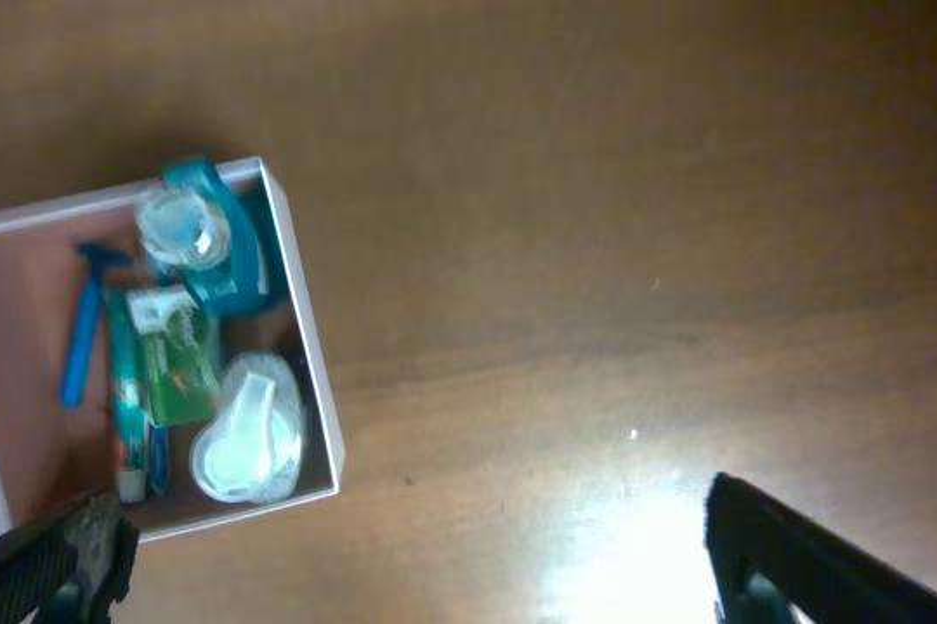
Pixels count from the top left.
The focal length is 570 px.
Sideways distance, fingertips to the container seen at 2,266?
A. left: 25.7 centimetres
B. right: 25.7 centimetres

A

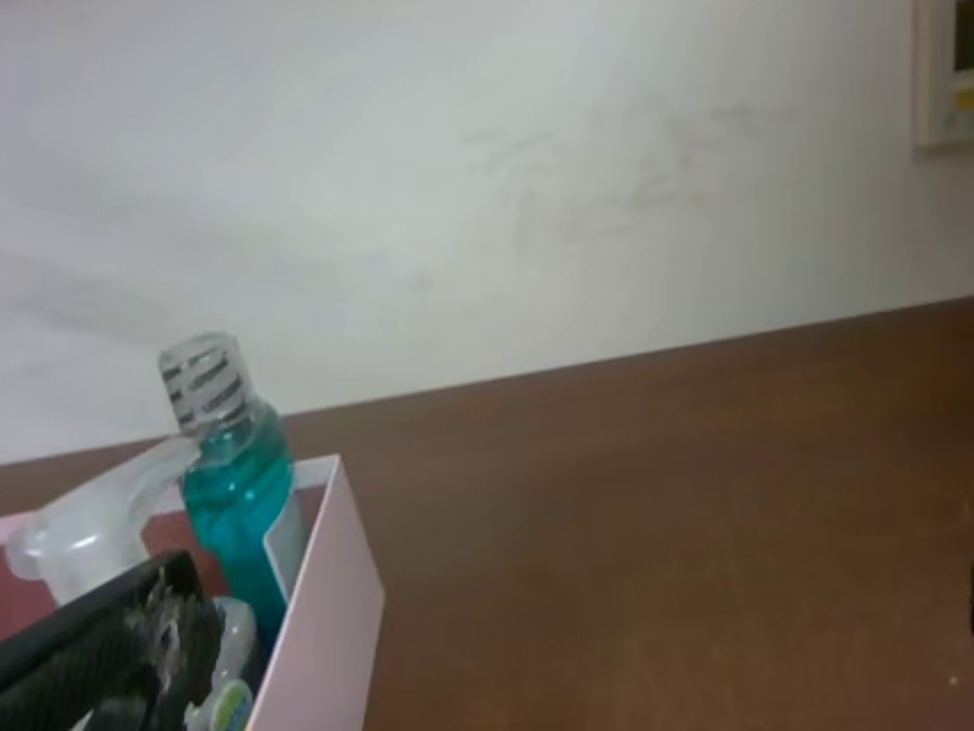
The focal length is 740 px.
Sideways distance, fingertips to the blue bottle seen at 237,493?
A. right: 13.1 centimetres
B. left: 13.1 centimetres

B

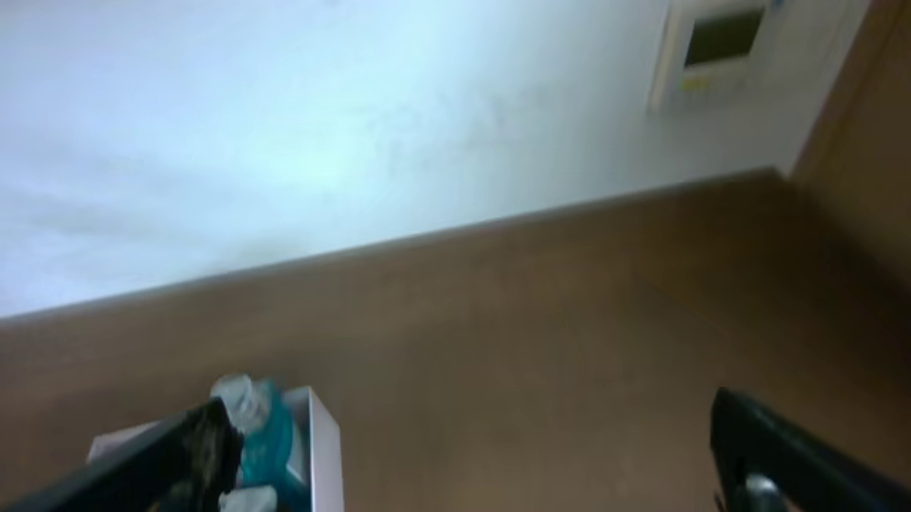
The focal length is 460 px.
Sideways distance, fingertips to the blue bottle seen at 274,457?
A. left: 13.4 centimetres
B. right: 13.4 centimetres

A

